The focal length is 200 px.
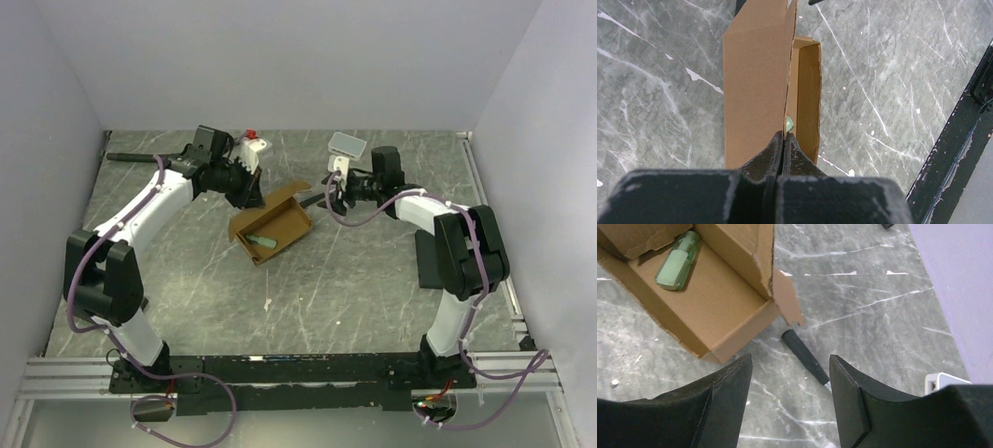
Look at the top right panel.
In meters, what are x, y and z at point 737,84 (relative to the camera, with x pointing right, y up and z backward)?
(-0.058, 0.030, -0.206)

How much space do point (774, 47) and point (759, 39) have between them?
0.065 ft

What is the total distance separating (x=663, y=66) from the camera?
0.861 ft

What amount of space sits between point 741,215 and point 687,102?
0.27 m

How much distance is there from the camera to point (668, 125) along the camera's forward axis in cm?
26.6

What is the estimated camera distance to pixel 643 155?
260mm

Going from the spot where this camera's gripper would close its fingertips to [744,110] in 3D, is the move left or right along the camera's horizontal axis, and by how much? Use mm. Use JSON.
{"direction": "left", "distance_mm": 45}

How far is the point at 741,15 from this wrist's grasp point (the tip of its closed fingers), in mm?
136

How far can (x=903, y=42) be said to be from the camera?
0.36 meters

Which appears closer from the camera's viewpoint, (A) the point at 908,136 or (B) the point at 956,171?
(A) the point at 908,136

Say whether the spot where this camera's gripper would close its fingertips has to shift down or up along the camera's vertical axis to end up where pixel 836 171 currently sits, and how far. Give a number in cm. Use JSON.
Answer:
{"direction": "down", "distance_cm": 7.9}

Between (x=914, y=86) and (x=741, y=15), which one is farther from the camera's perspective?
(x=914, y=86)

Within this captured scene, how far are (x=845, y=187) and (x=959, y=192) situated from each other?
520mm

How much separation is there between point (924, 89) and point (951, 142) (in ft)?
0.41

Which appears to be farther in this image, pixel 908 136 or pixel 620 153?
pixel 908 136

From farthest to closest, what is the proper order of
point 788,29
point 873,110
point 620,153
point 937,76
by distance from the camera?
point 937,76 > point 873,110 > point 620,153 > point 788,29

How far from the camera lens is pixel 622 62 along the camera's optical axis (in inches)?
9.84

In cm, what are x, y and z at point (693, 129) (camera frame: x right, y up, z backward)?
(-13.8, -2.3, -27.5)

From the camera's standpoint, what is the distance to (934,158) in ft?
1.28

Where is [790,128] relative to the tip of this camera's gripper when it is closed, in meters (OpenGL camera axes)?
(0.001, -0.005, -0.152)

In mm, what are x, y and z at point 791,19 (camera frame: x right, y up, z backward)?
(-2, 75, -160)

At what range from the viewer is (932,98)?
385 mm

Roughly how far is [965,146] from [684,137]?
0.52 m

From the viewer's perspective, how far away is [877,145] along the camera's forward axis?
0.35 m

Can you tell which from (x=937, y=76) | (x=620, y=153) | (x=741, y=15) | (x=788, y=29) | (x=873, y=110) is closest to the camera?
(x=788, y=29)

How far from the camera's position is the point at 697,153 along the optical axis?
27.8 cm

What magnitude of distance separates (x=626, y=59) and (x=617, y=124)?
8.3 centimetres
